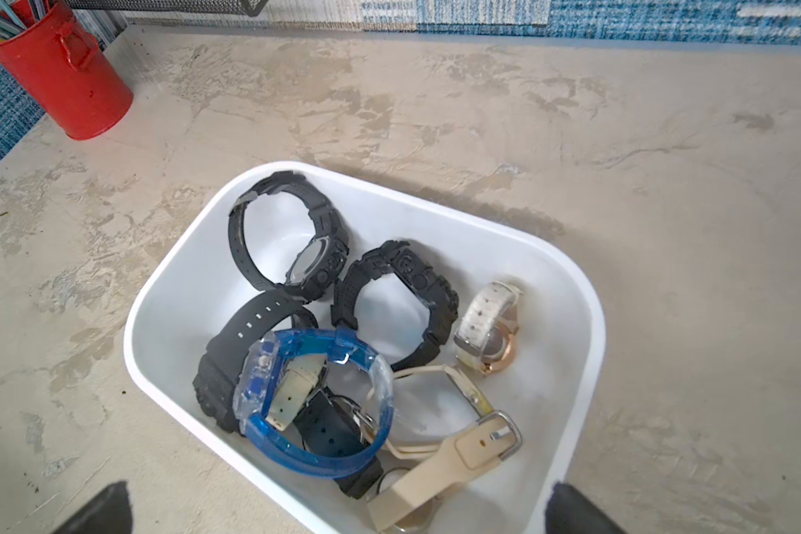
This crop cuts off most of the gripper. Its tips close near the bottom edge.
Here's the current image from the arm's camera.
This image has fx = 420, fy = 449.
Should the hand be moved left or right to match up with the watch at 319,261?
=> Should be left.
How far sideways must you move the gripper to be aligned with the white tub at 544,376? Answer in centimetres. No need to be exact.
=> Approximately 12 cm right.
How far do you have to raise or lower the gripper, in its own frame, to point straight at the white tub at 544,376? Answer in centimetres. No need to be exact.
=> Shift 7 cm down.
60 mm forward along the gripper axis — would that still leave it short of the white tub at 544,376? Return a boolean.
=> True
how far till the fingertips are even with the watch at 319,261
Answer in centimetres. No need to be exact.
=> About 19 cm.
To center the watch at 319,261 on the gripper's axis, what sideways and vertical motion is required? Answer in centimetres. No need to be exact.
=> You'd move 2 cm left and 3 cm down.
